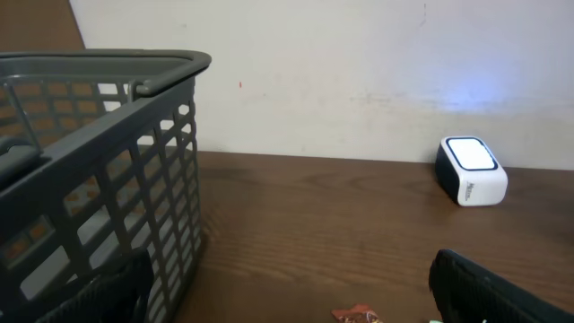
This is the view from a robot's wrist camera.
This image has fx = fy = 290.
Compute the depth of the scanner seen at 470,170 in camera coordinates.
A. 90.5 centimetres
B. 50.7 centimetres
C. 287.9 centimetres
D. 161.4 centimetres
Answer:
B
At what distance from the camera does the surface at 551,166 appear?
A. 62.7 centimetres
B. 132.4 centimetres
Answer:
A
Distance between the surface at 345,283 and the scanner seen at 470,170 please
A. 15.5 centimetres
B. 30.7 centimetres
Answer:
B
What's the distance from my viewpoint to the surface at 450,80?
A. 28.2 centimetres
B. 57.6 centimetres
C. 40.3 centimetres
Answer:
B
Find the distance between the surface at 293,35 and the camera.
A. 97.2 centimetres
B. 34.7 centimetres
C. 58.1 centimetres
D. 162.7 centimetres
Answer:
C
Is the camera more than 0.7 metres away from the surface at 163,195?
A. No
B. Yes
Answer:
A
